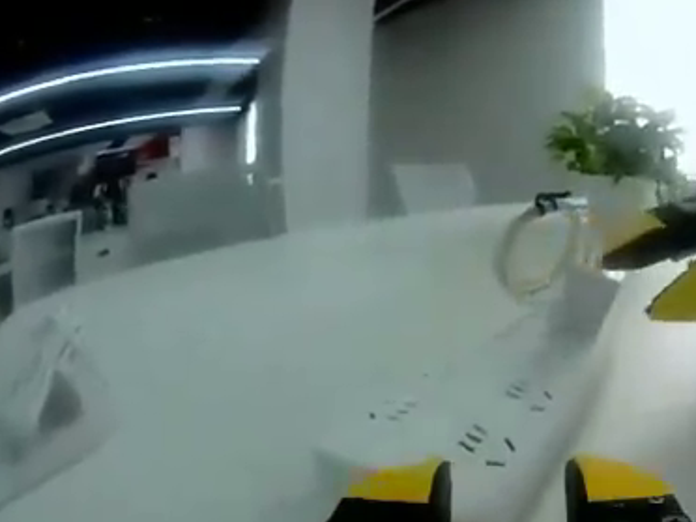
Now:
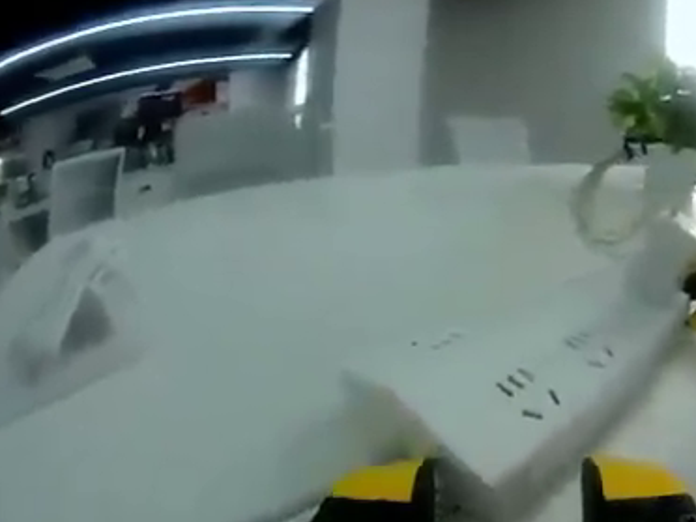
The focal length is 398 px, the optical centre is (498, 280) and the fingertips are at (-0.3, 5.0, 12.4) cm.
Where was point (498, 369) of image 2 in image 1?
[457, 427]
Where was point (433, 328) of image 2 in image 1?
[388, 396]
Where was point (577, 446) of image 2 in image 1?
[536, 489]
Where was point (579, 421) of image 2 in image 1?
[536, 465]
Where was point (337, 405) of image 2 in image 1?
[307, 476]
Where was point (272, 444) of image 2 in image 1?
[247, 517]
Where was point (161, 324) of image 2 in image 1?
[130, 399]
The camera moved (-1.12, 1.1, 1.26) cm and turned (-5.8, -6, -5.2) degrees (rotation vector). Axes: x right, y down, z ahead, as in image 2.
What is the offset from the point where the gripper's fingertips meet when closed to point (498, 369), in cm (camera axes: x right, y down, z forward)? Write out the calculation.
Match in image 1: (457, 427)
Lens distortion: too large to triangulate
Estimated depth ≈ 15.4 cm
Right of the camera = (x - centre x) × depth / focal length = (498 - 498) × 15.4 / 398 = 0.0 cm
Down from the camera = (y - centre y) × depth / focal length = (369 - 280) × 15.4 / 398 = 3.4 cm
Offset = (right, down, depth) - fingertips = (0.0, 3.4, 15.4) - (-0.3, 5.0, 12.4) = (0.3, -1.6, 3.0) cm
Would the fingertips close on that exact spot? no
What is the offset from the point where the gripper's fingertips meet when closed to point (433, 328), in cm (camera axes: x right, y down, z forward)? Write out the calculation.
Match in image 1: (388, 396)
Lens distortion: small
Corrected for the turn = (388, 396) rotated by (5.8, 6, 5.2) degrees = (426, 343)
Disparity in y = 343 - 328 = 15 px
Pixels from centre = 343 - 280 = 63 px
Depth = (focal length × move down - pixels from centre × move ahead) / disparity = (398 × 1.1 - 63 × 1.26) / 15 = (437.8 - 79.38) / 15 = 358.42 / 15 = 23.9 cm
Right of the camera = (x - centre x) × depth / focal length = (433 - 498) × 23.9 / 398 = -3.9 cm
Down from the camera = (y - centre y) × depth / focal length = (328 - 280) × 23.9 / 398 = 2.9 cm
Offset = (right, down, depth) - fingertips = (-3.9, 2.9, 23.9) - (-0.3, 5.0, 12.4) = (-3.6, -2.1, 11.5) cm
Would the fingertips close on that exact spot? no
